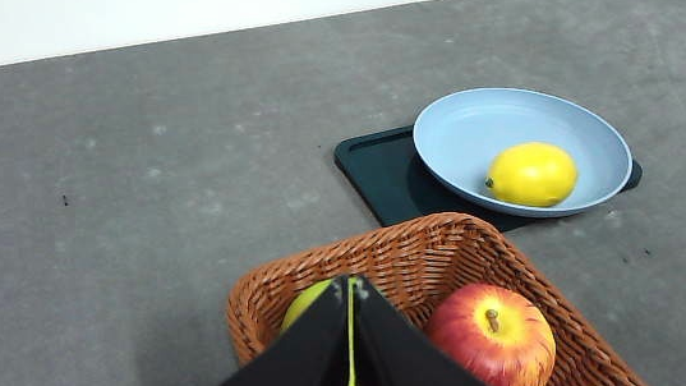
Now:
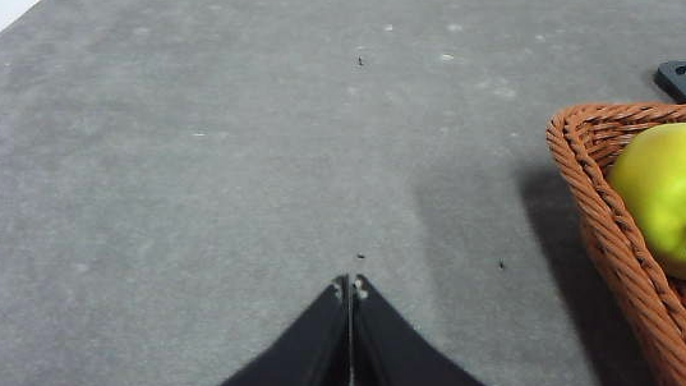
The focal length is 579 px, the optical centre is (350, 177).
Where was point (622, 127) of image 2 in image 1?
[291, 278]
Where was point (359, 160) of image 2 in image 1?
[77, 340]
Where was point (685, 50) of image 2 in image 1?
[358, 117]
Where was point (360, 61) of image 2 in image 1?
[65, 200]
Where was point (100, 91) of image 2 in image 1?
out of view
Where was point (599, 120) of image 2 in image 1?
[271, 281]
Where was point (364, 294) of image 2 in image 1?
on the gripper
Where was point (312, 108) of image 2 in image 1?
[19, 282]
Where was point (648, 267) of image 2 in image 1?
out of view
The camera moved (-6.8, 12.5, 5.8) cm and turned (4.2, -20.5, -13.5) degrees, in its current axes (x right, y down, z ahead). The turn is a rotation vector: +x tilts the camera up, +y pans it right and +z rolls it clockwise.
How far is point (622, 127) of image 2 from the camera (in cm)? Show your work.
Match in image 1: (291, 278)
Lens distortion: small
Corrected for the turn = (291, 278) rotated by (-4.2, 20.5, 13.5) degrees = (472, 333)
Shift in y = 333 - 127 = 206 px
Pixels from centre = 333 - 177 = 156 px
Depth = (focal length · move down - pixels from centre · move ahead) / shift = (579 · 12.5 - 156 · 5.8) / 206 = (7237.5 - 904.8) / 206 = 6332.7 / 206 = 30.7 cm
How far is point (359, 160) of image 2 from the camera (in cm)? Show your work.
Match in image 1: (77, 340)
Lens distortion: small
Corrected for the turn = (77, 340) rotated by (-4.2, 20.5, 13.5) degrees = (266, 327)
Shift in y = 327 - 160 = 167 px
Pixels from centre = 327 - 177 = 150 px
Depth = (focal length · move down - pixels from centre · move ahead) / shift = (579 · 12.5 - 150 · 5.8) / 167 = (7237.5 - 870) / 167 = 6367.5 / 167 = 38.1 cm
